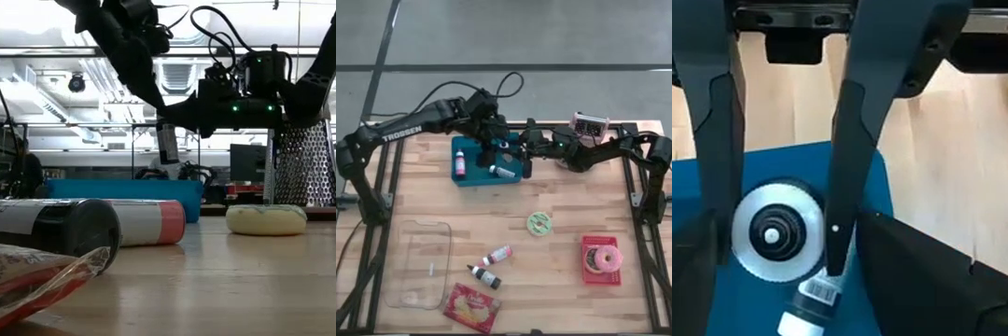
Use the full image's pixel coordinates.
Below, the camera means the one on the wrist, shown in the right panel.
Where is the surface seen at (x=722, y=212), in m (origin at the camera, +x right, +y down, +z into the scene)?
(-0.032, 0.012, 0.113)

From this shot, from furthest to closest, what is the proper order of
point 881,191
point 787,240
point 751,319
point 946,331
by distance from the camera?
1. point 751,319
2. point 881,191
3. point 787,240
4. point 946,331

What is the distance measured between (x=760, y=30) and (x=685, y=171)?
137 millimetres

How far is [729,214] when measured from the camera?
0.113 metres

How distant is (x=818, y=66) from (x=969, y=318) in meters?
0.301

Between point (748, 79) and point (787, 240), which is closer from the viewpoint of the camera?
point (787, 240)

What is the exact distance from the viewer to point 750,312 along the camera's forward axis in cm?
29.5

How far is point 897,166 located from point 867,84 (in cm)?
21.4

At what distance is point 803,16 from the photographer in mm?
140

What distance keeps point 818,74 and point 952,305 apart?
29.3cm

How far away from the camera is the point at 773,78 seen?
0.342 metres

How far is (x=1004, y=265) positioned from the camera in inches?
12.54

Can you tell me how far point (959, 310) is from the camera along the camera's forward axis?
0.070 m

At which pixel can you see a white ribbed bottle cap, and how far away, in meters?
[772,234], 0.113 meters

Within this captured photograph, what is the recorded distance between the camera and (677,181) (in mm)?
269

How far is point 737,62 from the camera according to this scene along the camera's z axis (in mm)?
130

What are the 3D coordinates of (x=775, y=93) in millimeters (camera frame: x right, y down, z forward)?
(-53, -61, 339)

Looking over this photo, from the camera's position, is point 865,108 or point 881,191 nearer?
point 865,108
